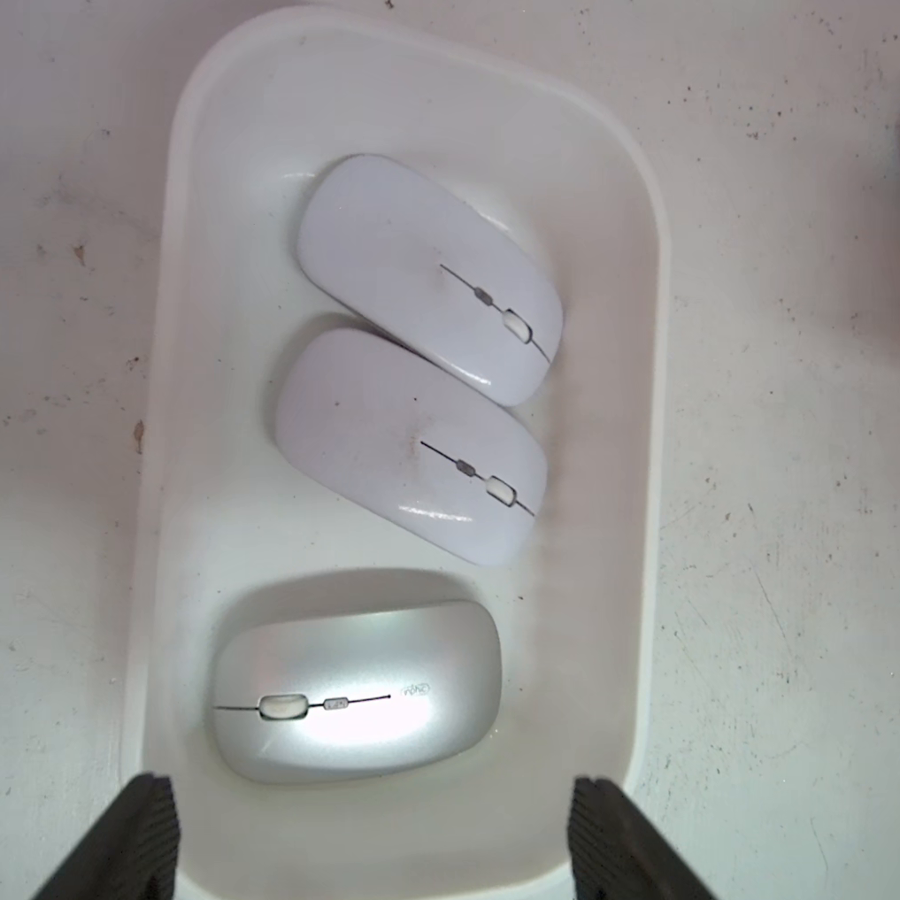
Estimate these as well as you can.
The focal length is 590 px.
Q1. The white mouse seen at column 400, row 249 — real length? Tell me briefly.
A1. Somewhere around 10.9 cm.

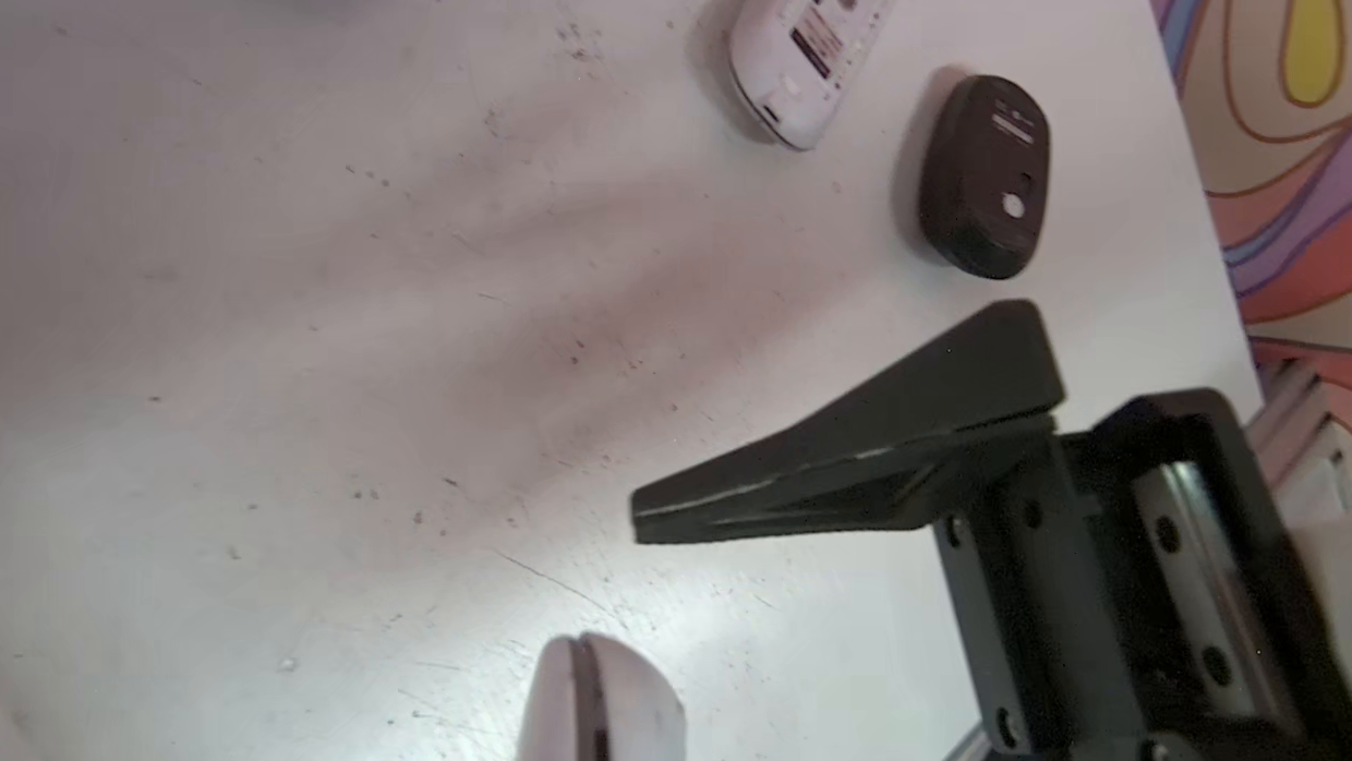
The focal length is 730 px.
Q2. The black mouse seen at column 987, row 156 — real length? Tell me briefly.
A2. Somewhere around 9.0 cm.

